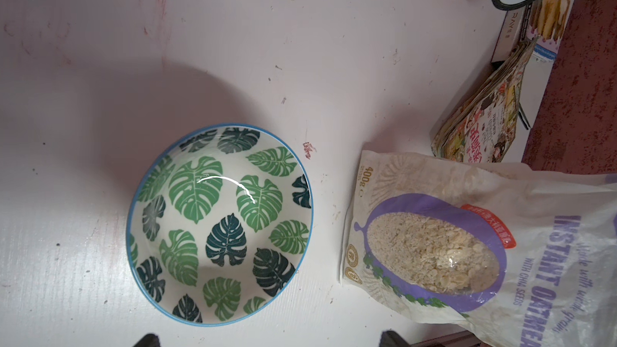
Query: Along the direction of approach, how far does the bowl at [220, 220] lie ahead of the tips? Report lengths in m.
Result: approx. 0.111 m
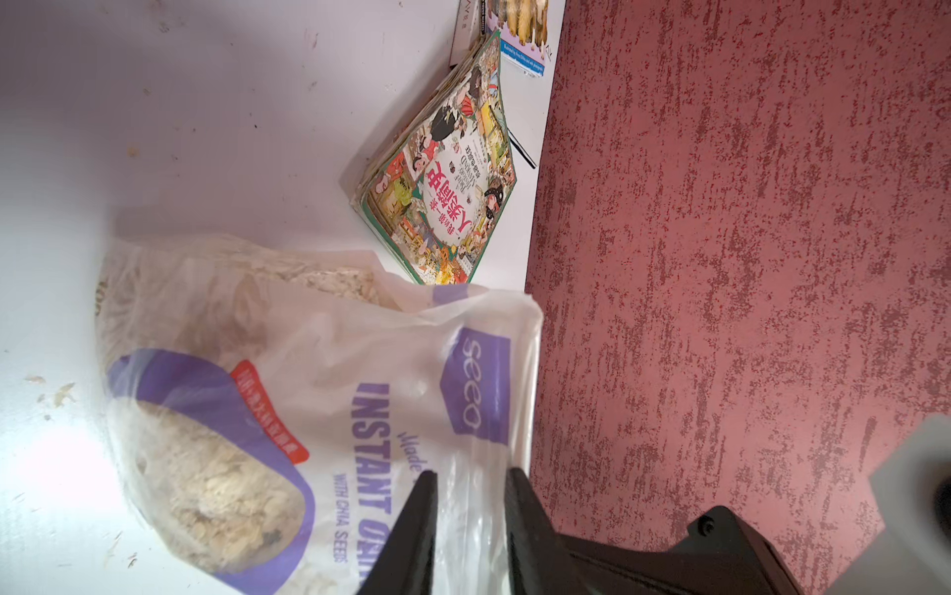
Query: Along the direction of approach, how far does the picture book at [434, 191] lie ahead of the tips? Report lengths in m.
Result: approx. 0.282 m
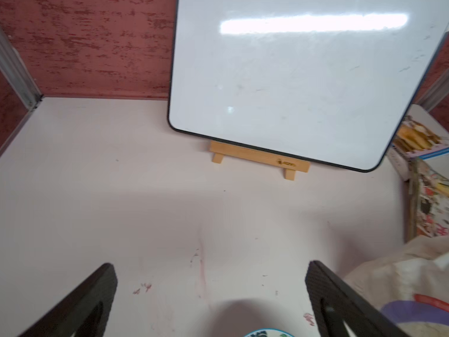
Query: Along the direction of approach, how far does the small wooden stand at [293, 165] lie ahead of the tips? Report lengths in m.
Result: approx. 0.266 m
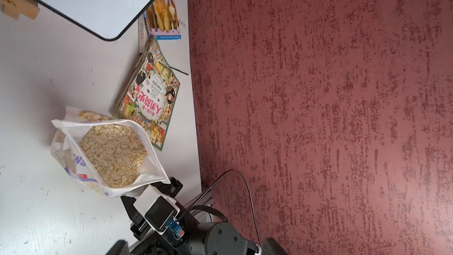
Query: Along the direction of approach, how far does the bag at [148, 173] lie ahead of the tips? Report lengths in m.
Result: approx. 0.183 m
